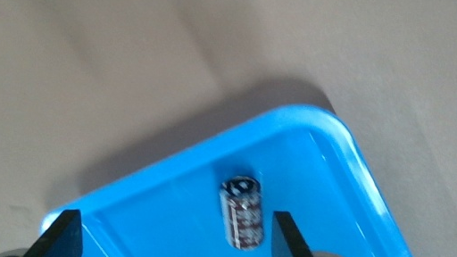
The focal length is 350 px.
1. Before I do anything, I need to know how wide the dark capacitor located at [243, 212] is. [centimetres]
Around 2.8 centimetres, I'd say.
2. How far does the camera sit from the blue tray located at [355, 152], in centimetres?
Somewhere near 21.5 centimetres.
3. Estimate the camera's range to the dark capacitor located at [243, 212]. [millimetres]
Its depth is about 246 millimetres.
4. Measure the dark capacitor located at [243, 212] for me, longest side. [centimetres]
I'd put the dark capacitor located at [243, 212] at 5.5 centimetres.
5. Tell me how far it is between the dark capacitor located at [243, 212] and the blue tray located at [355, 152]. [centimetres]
Straight line: 8.7 centimetres.
